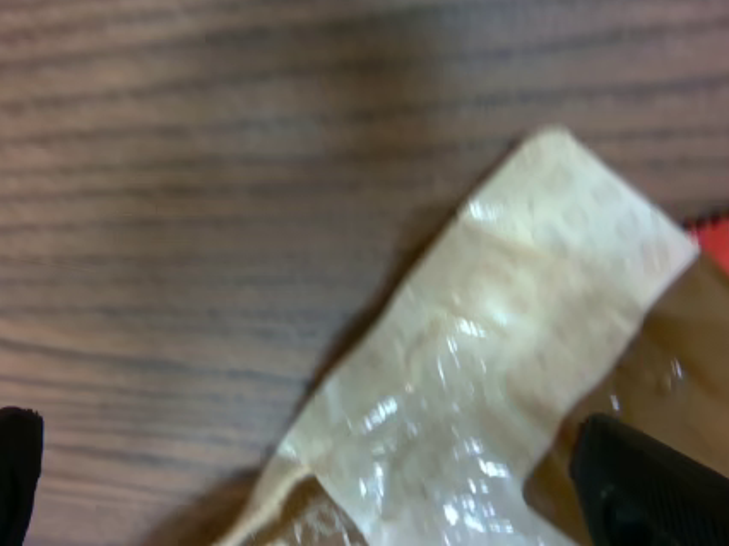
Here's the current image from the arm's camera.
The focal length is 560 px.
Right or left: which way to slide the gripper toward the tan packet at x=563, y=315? right
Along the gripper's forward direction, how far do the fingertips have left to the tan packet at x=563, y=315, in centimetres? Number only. 2.7
